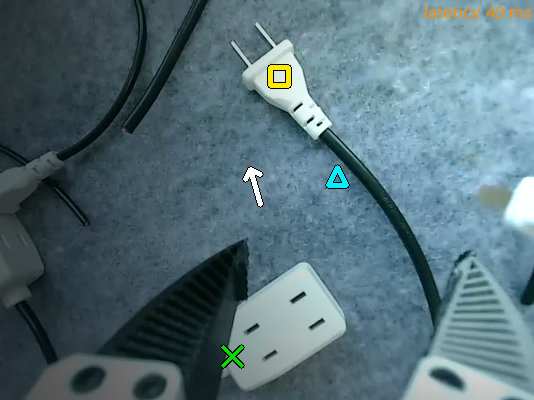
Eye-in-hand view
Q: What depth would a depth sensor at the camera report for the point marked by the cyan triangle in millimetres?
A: 157 mm
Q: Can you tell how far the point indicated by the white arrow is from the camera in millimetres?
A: 164 mm
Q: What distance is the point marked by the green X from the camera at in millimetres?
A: 146 mm
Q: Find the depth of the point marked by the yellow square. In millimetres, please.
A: 153 mm
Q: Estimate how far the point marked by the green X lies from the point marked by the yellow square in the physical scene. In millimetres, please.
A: 112 mm
